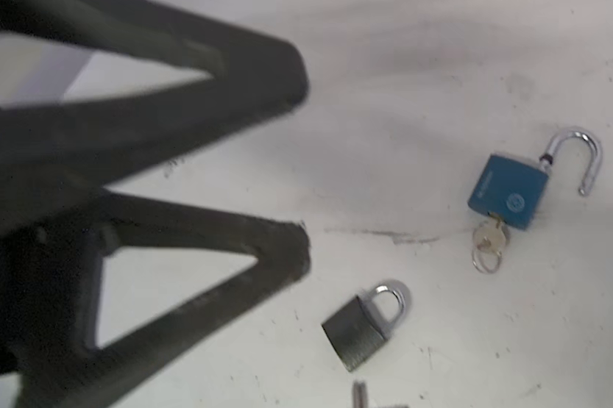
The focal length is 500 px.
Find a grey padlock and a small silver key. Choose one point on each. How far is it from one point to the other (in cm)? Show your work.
Grey padlock: pixel (358, 330), depth ≈ 29.2 cm
Small silver key: pixel (490, 238), depth ≈ 29.6 cm
Gap across the image ≈ 9.4 cm
Depth gap = 29.6 − 29.2 = 0.4 cm
Straight-line distance = √(gap across the image² + depth gap²) = √(9.4² + 0.4²) = 9.4 cm
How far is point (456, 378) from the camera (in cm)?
27.6
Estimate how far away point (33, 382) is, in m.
0.12
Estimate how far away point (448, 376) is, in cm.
27.8
